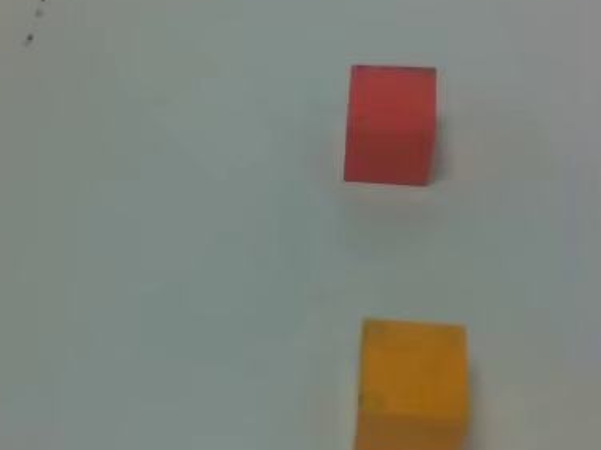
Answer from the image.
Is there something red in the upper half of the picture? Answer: Yes, there is
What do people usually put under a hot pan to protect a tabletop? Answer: A trivet or heatproof mat
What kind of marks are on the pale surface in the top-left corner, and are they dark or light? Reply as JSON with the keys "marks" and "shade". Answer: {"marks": "small specks", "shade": "dark"}
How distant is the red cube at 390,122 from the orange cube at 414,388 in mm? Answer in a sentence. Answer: The orange cube at 414,388 and the red cube at 390,122 sit about 137 mm from each other.
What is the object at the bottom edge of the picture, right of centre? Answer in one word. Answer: Block
